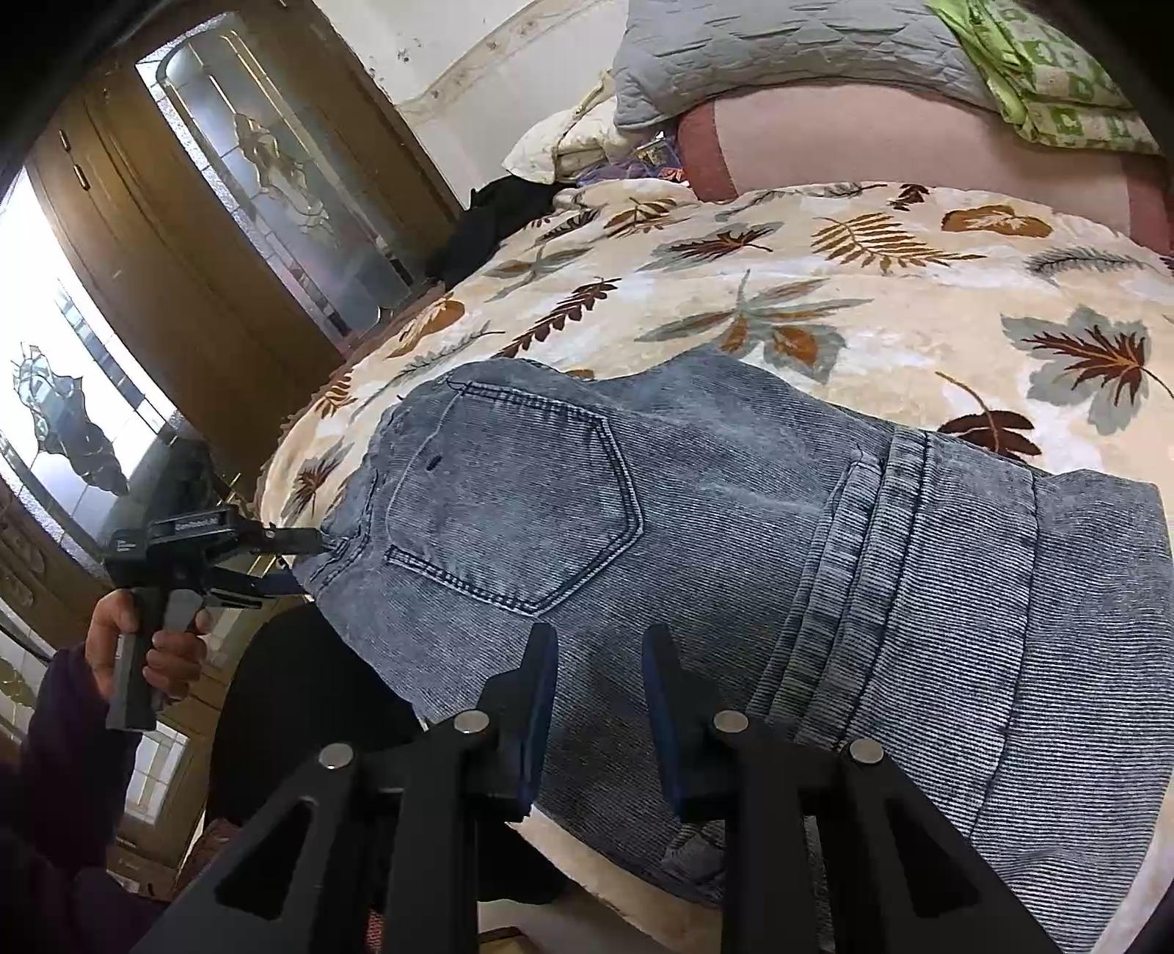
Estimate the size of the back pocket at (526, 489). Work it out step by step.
True span ≈ 10.6 cm
Opposite edges: (482, 600), (561, 402)
Span in pixels = sqrt((561 - 482)^2 + (600 - 402)^2) = 213 px
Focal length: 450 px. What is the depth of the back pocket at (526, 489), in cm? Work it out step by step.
Depth = focal length * true span / span in pixels = 450 * 10.6 / 213 = 22.4 cm
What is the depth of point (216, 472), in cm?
87.4
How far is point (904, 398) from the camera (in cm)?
19.2
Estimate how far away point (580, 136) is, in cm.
59.2
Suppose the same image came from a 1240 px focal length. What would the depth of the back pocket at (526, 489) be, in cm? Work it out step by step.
Depth = focal length * true span / span in pixels = 1240 * 10.6 / 213 = 61.7 cm
